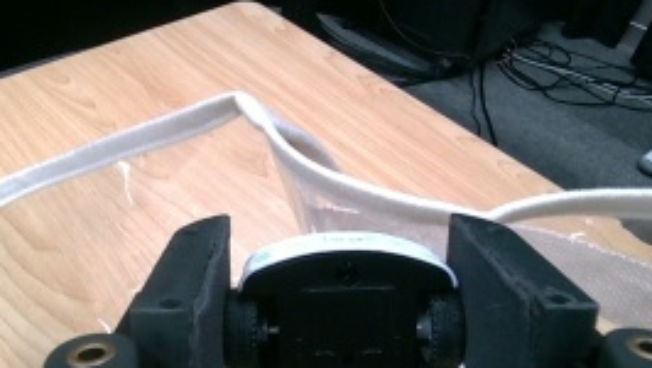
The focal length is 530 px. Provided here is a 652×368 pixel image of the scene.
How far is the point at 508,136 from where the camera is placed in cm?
163.3

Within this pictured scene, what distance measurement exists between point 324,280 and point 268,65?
0.463 meters

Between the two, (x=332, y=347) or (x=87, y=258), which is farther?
(x=87, y=258)

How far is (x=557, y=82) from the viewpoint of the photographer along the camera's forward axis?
1.883m

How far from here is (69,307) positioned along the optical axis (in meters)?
0.317

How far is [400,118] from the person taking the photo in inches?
19.41

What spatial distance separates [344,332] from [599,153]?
1721mm

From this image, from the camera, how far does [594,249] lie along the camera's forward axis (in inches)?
7.46

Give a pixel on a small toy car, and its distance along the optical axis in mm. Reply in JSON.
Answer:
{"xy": [344, 366], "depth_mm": 92}

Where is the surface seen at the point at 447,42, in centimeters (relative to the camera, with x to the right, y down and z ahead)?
(38.1, -44.4, 174.2)

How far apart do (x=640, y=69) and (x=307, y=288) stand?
2.212m

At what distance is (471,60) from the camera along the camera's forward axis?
69.34 inches

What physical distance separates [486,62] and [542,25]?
0.372 metres

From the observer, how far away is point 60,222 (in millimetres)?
365

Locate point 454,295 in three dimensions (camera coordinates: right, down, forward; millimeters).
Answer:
(22, 20, 94)

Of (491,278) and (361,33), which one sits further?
(361,33)

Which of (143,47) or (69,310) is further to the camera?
(143,47)

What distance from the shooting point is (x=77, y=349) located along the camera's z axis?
0.064 meters
